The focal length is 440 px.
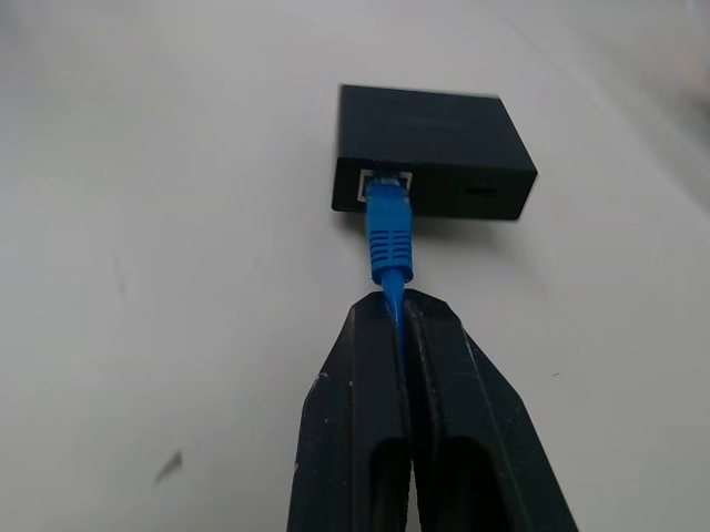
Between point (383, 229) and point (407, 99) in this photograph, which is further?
point (407, 99)

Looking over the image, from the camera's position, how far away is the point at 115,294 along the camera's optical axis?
0.387 feet

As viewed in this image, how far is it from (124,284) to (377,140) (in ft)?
0.263

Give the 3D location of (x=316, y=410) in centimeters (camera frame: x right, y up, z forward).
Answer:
(-0.5, -2.1, 6.4)

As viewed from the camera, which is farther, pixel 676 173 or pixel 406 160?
pixel 676 173

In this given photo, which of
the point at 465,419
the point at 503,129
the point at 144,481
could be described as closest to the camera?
the point at 465,419

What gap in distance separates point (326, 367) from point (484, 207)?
75mm

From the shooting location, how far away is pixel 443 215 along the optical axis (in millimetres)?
125

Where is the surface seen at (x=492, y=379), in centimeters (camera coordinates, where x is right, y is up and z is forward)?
(2.2, -1.8, 6.7)

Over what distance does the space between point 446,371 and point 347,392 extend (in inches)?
0.60

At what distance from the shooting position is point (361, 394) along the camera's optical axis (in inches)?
2.50

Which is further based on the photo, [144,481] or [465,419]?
[144,481]

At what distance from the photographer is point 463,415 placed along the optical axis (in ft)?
0.200

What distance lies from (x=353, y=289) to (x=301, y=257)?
0.019 metres

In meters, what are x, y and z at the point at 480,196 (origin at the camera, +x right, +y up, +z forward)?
(0.037, 0.019, 0.122)

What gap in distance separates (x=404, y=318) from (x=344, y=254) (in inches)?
2.14

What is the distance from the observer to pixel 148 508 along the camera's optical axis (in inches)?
3.66

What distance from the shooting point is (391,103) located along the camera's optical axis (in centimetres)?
13.5

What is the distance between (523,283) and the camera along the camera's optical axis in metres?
0.142

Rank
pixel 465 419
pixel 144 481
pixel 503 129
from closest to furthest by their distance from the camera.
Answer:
pixel 465 419
pixel 144 481
pixel 503 129

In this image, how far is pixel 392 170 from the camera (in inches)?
4.58

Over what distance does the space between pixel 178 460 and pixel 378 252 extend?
6.6 centimetres

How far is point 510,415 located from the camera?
6.3 centimetres
